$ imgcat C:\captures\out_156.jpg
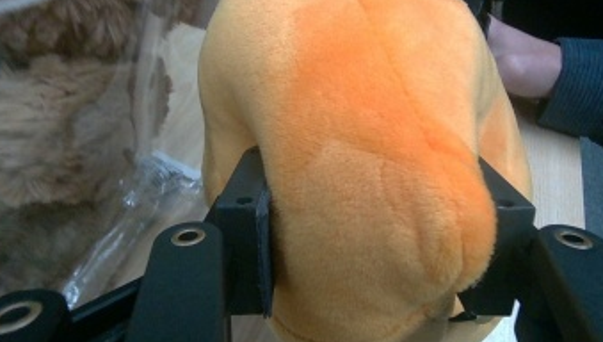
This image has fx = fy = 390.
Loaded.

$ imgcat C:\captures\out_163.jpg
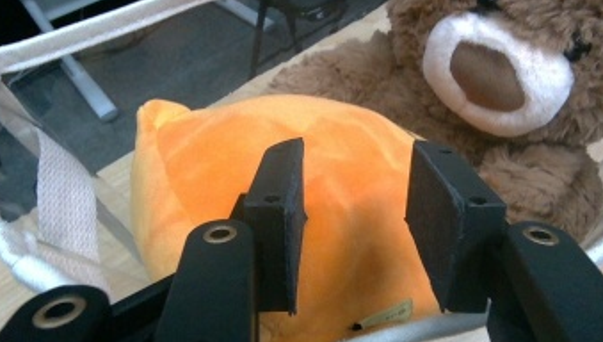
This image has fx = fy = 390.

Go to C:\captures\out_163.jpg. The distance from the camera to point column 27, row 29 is 159.4 cm.
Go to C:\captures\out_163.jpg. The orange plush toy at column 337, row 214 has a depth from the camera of 10.9 cm.
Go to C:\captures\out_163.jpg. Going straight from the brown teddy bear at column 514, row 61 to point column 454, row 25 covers 2.8 cm.
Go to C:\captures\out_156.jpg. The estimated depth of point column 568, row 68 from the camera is 29.3 cm.
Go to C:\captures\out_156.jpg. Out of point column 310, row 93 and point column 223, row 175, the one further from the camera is point column 223, row 175.
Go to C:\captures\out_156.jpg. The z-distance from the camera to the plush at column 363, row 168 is 7.6 cm.
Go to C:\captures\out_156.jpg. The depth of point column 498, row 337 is 22.2 cm.
